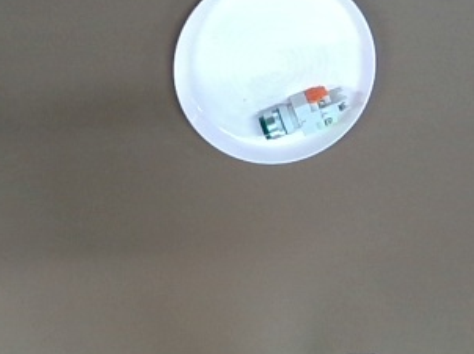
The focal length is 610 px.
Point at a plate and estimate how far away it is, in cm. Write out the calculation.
Pixel: (273, 35)
Edges: (175, 65), (374, 65)
Size in the image = 374 − 175 = 199 px
Physical size ≈ 18.4 cm
Distance from the camera = focal length × physical size ÷ size in the image = 610 × 18.4 ÷ 199 = 56.4 cm
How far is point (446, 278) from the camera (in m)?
0.663
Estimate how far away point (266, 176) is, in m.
0.618
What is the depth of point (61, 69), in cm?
57.6
